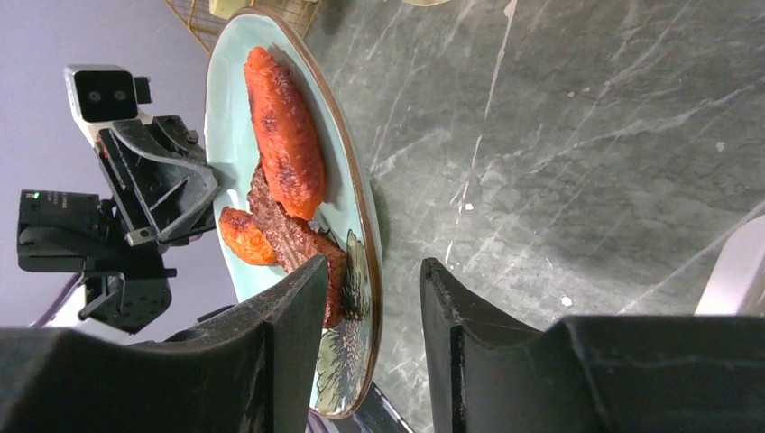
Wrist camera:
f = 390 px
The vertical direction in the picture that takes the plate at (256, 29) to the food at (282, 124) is down.
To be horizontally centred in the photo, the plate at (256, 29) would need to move right.
